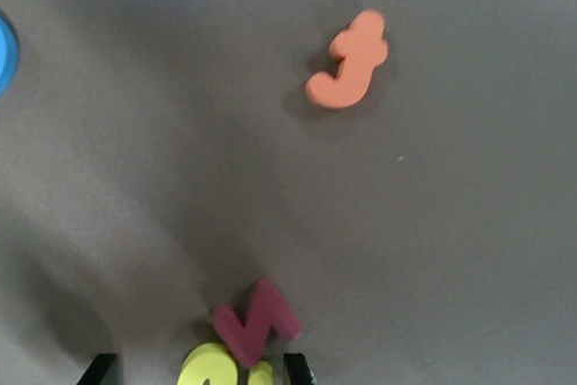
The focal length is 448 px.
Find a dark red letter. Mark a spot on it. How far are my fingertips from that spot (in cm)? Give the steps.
Where the fingertips would meet: pixel (200, 374), depth: about 16.4 cm
Dark red letter: pixel (256, 321), depth: about 14.8 cm
Ahead = object depth - fingertip depth = 14.8 - 16.4 = -1.6 cm
Right of the fingertips: about 2.0 cm
Down from the fingertips: about -2.4 cm
Total distance = sqrt(ahead^2 + right^2 + down^2) = sqrt((-1.6)^2 + 2.0^2 + (-2.4)^2) = 3.5 cm
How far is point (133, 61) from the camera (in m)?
0.144
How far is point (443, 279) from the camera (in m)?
0.154
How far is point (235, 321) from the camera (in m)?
0.148
